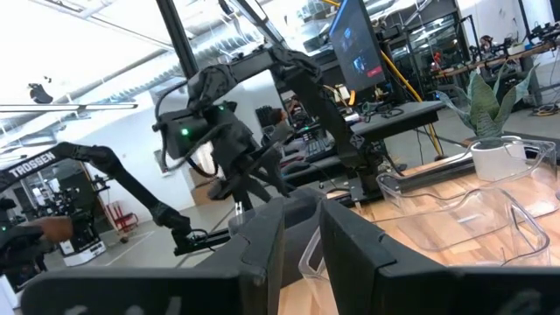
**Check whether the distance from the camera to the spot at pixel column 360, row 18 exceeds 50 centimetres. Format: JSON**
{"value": true}

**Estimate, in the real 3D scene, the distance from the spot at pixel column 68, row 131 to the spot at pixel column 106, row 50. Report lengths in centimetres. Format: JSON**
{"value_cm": 183.2}

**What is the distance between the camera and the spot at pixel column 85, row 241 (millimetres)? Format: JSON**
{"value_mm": 4083}

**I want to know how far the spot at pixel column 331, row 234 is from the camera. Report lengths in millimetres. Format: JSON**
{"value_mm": 91}

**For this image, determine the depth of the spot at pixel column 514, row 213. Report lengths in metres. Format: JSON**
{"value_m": 0.476}

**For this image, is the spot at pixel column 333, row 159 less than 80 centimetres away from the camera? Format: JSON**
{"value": false}

